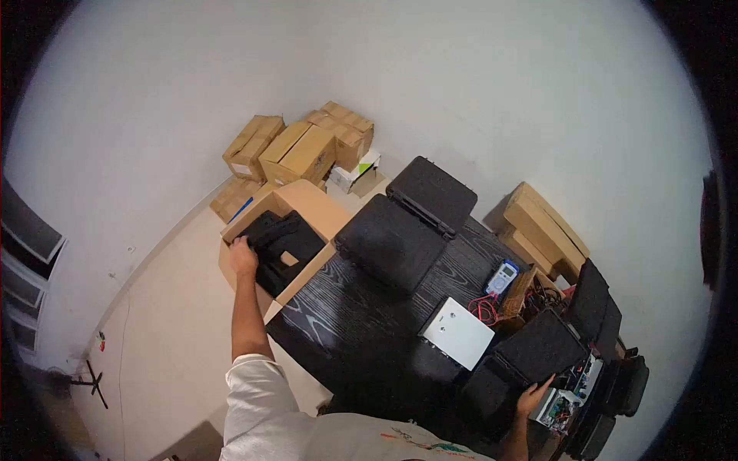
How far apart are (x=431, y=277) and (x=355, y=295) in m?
0.245

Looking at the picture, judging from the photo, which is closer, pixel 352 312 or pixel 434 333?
pixel 434 333

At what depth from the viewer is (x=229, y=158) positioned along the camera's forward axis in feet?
4.149

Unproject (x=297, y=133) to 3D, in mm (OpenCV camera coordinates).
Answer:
(-384, -597, 1334)

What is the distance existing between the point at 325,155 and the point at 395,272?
964 millimetres

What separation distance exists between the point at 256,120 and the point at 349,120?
682 mm

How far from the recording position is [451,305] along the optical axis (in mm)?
626

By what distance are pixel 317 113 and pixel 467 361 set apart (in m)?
1.619

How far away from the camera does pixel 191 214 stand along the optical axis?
1392mm

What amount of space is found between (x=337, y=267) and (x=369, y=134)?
109.2 centimetres

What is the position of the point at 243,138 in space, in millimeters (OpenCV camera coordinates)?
(-763, -606, 1334)

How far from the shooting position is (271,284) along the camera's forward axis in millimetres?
723

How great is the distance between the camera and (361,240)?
2.129 ft

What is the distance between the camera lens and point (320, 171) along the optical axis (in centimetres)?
140.3

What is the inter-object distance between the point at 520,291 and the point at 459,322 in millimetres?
237

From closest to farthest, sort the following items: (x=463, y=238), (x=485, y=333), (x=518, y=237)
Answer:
(x=485, y=333) → (x=463, y=238) → (x=518, y=237)

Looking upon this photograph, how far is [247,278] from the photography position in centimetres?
53.3

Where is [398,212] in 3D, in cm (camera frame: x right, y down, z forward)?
(11.5, -5.1, 68.7)

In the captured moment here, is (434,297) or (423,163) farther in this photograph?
(423,163)

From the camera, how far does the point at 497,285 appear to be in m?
0.668

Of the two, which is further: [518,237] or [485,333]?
[518,237]

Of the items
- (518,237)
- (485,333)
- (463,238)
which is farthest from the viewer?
(518,237)

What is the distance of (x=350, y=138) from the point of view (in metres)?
1.363
